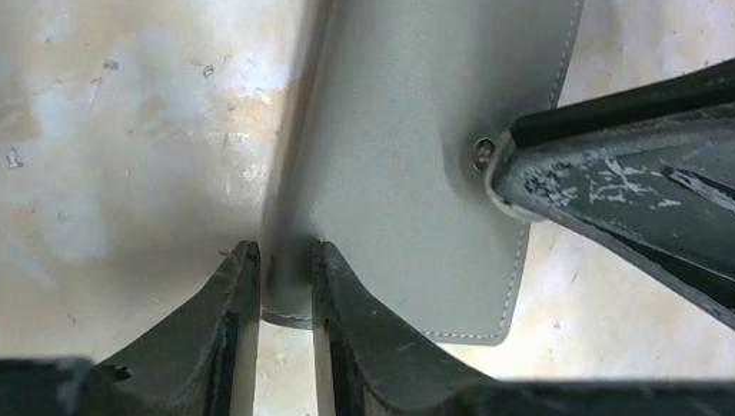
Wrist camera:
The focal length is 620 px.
Based on this photo, what's the distance between the surface at (359, 187) and the surface at (25, 320), in metres? Answer in JSON. Answer: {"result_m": 0.083}
The surface at (462, 189) — depth, in metres? Answer in JSON. Answer: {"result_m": 0.171}
Find which of the surface at (728, 116) and the surface at (544, 65) lies farther from the camera. Answer in JSON. Answer: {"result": "surface at (544, 65)"}
Next: depth of the surface at (647, 318) minus depth of the surface at (359, 187). [metres] Answer in JSON. Answer: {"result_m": 0.091}
how far the surface at (647, 318) from the surface at (37, 196)
[metres] Answer in JSON. Answer: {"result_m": 0.217}
Work out how far the surface at (25, 320) is from the camera's viewpoint. [metres] Answer in JSON. Answer: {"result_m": 0.126}
